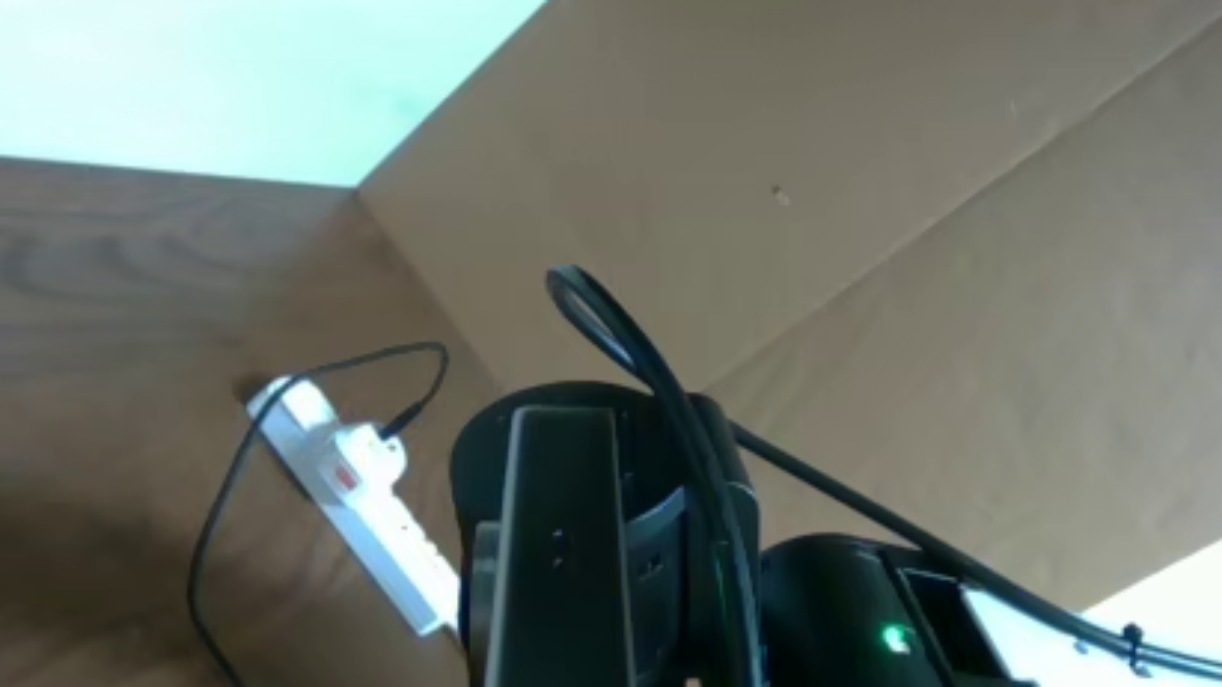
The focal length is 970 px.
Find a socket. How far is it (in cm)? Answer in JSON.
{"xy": [367, 489], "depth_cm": 66.9}
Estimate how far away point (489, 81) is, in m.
1.01
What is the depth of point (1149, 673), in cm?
29.6
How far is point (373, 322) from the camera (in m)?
0.93
